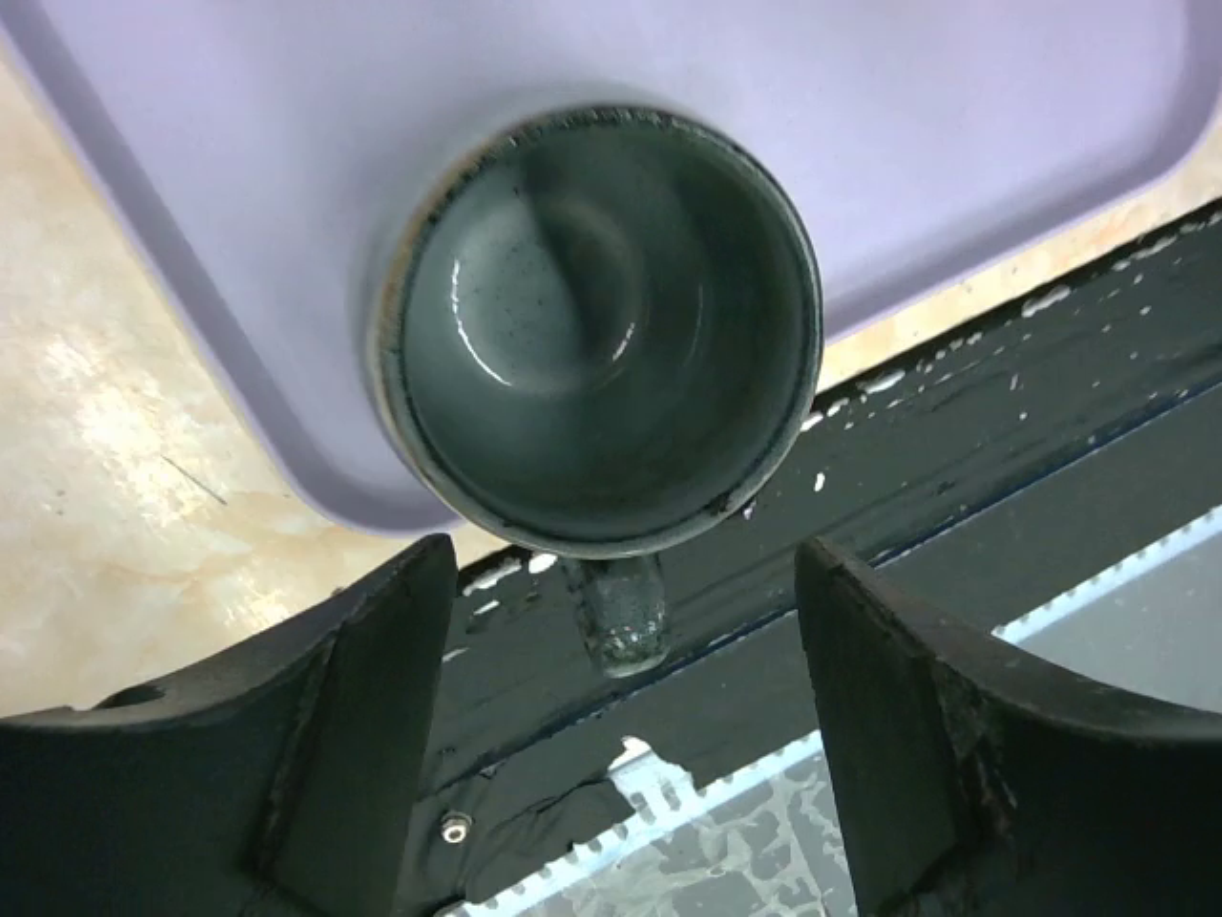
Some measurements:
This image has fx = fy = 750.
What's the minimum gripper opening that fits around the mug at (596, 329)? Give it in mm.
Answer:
roughly 78 millimetres
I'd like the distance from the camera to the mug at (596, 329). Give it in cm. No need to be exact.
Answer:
roughly 20 centimetres
